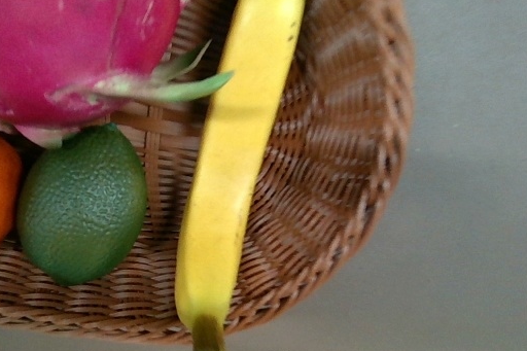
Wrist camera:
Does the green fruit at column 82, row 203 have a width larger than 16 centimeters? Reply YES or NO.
NO
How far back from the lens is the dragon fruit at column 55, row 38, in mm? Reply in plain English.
In this image, the depth of the dragon fruit at column 55, row 38 is roughly 136 millimeters.
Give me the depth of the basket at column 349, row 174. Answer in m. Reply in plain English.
From the viewpoint of this photo, the basket at column 349, row 174 is 0.213 meters away.
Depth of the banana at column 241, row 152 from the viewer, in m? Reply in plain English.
The distance from the camera to the banana at column 241, row 152 is 0.199 meters.
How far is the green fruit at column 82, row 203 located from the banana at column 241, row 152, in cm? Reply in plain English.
The distance separating the green fruit at column 82, row 203 and the banana at column 241, row 152 is roughly 8.2 centimeters.
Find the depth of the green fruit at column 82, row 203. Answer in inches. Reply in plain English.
Looking through the camera, the green fruit at column 82, row 203 is about 7.8 inches away.
